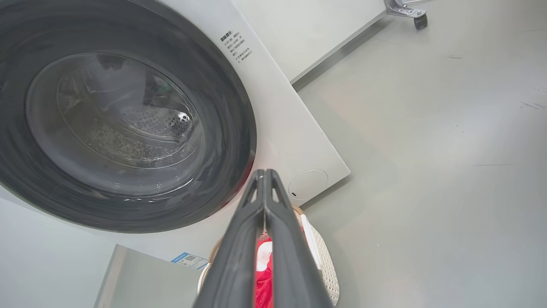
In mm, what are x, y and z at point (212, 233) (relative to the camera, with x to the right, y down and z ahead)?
(-168, 172, 576)

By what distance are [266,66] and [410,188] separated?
416 millimetres

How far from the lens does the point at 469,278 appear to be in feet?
1.092

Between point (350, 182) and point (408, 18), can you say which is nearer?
point (350, 182)

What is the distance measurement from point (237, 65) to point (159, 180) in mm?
299

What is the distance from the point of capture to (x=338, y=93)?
2.899ft

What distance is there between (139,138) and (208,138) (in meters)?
0.145

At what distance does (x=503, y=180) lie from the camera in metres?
0.380

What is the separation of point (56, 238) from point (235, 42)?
130.9 cm

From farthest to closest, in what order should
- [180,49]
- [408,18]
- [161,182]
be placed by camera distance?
[408,18]
[161,182]
[180,49]

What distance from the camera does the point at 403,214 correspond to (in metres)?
0.464

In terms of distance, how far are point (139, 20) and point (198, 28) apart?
3.11 inches

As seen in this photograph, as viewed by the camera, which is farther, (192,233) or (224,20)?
(192,233)

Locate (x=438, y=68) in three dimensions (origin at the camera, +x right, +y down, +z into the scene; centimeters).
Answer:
(50.7, -31.5, 63.7)

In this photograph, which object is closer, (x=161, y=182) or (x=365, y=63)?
(x=161, y=182)

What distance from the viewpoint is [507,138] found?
416 millimetres

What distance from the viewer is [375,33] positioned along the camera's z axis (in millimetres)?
983

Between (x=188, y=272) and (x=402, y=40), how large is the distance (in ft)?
4.051

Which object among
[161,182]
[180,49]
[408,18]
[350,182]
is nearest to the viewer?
[180,49]

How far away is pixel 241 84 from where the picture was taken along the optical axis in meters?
0.361

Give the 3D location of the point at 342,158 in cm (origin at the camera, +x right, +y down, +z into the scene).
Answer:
(21.7, -3.7, 66.7)

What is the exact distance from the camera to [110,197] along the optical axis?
1.498 ft

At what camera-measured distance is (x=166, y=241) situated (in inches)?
22.12
